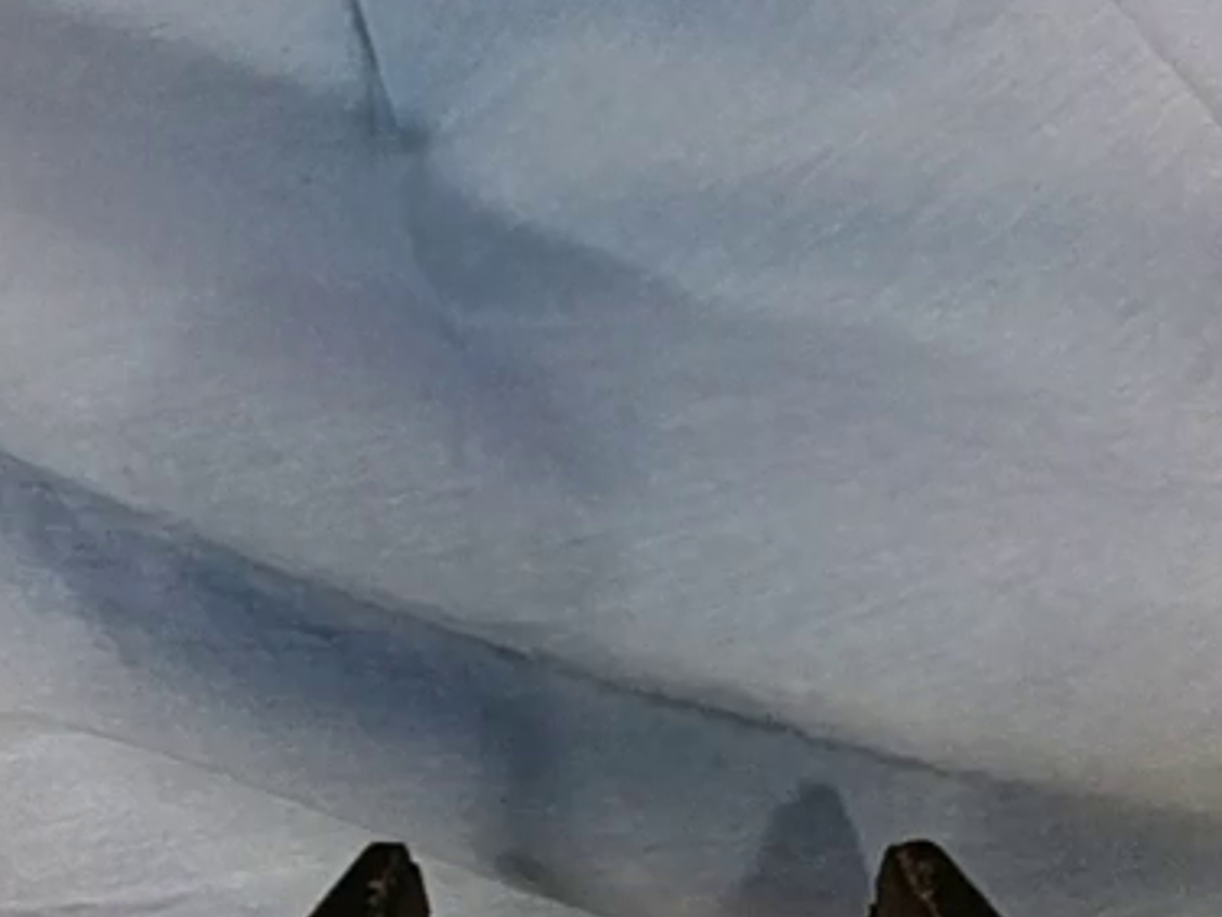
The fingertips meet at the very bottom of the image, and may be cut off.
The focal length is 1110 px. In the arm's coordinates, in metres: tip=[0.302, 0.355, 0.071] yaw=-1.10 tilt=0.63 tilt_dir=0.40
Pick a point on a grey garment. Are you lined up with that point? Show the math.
Grey garment: at (593, 352)
Going straight down, the gripper lands at: (634, 799)
Gap right in the picture ~ -0.005 m
Gap up in the picture ~ 0.061 m
Picture right, in the arm's axes = (cos(yaw), sin(yaw)) = (cos(-1.10), sin(-1.10)) = (0.454, -0.891)
Picture up, in the arm's axes = (-sin(yaw), cos(yaw)) = (0.891, 0.454)
Move = gap right * picture right + gap up * picture up = -0.005 * (0.454, -0.891) + 0.061 * (0.891, 0.454) = (0.052, 0.032) m
Goal = tip + move = (0.302, 0.355) + (0.052, 0.032) = (0.354, 0.387) m
Length of the move = sqrt(0.052**2 + 0.032**2) = 0.061 m
Lined up (within 0.02 m)? 0.061 >= 0.02, so no
